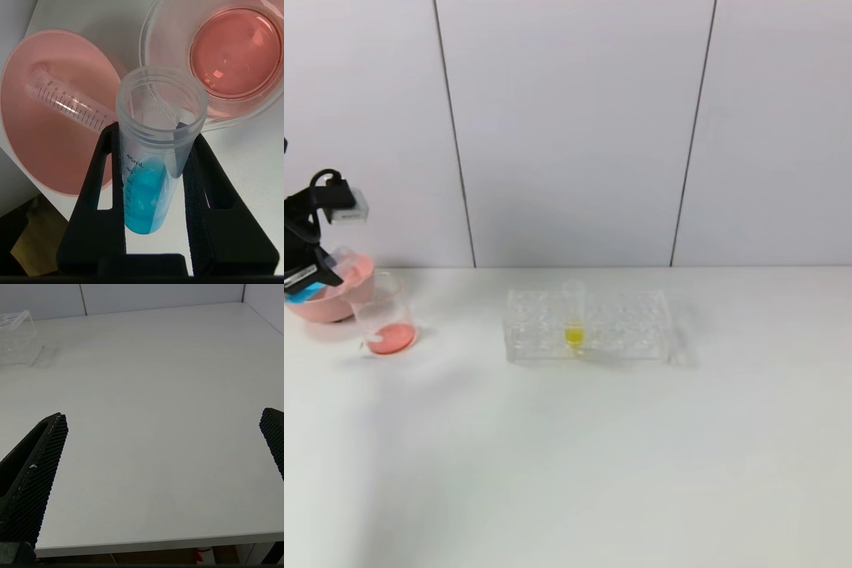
The straight-line distance between the pink bowl at (44, 149) and the container at (241, 58) is 22 centimeters.
Of the container at (241, 58) and the pink bowl at (44, 149), nearest the camera position is the container.
Of point (134, 159) and point (77, 174), the one nearer the lens is point (134, 159).
The z-distance from the camera to point (260, 222) is 25 centimeters.
From the camera, point (47, 225) is more distant than point (71, 237) by 148 centimeters.
Along the camera's viewing axis, point (215, 267) is 7 centimeters out.
Point (83, 162) lies at roughly 28 centimeters from the camera.
